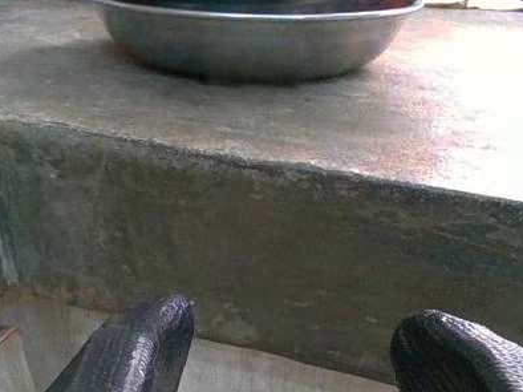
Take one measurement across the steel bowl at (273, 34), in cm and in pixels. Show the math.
Real span ≈ 12.6 cm
Endpoints: (109, 33), (393, 35)
Span in pixels = √((393 − 109)² + (35 − 33)²) = 284 px
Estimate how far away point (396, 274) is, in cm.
16.8
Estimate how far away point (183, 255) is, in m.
0.191
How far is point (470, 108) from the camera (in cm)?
22.0
